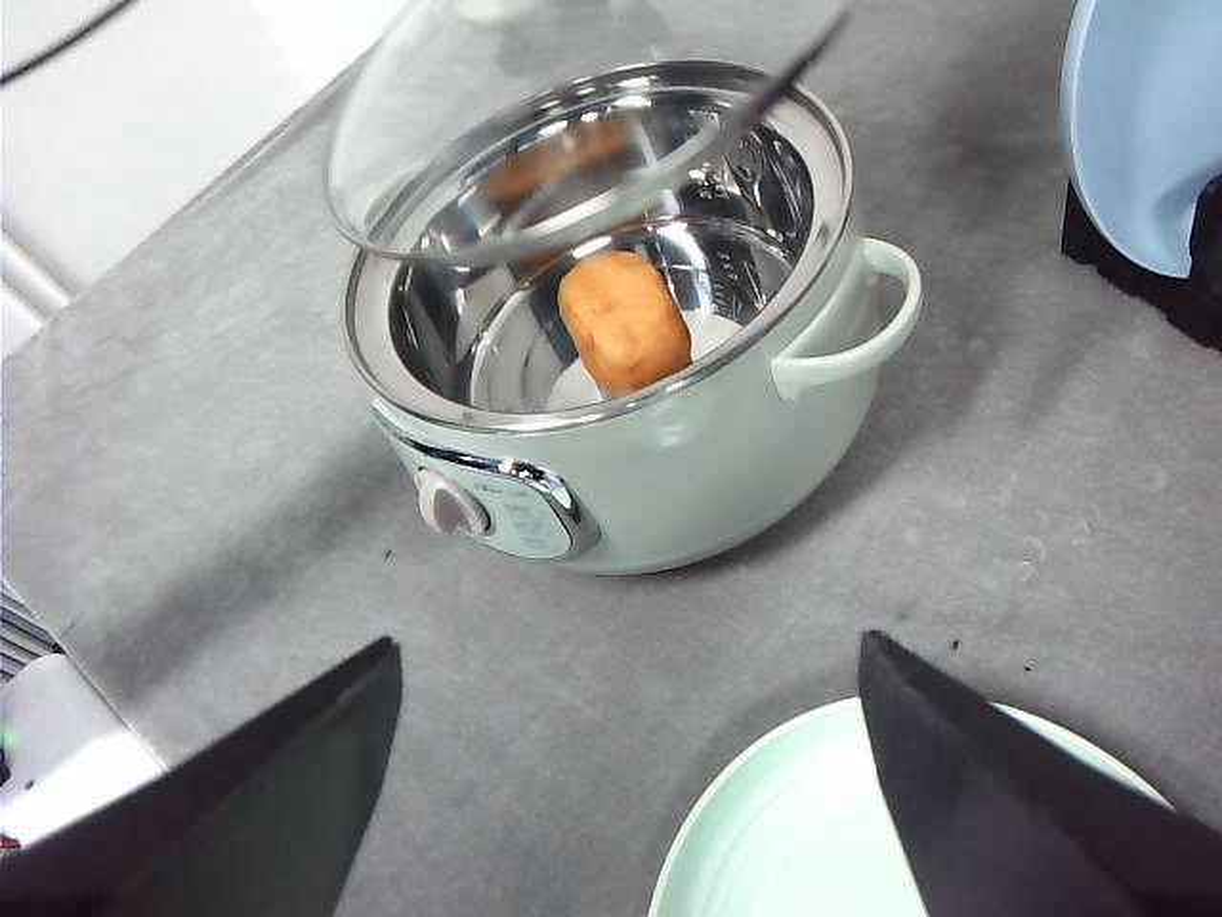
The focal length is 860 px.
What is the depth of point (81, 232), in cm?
133.4
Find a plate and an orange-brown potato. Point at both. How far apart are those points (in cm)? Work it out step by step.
Plate: pixel (787, 835), depth ≈ 33.3 cm
Orange-brown potato: pixel (621, 316), depth ≈ 40.0 cm
Gap in the image plane ≈ 22.0 cm
Depth gap = 40.0 - 33.3 = 6.7 cm
Distance = √(gap in the image plane² + depth gap²) = √(22.0² + 6.7²) = 23.0 cm
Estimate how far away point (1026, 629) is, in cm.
36.0
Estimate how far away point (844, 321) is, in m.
0.34
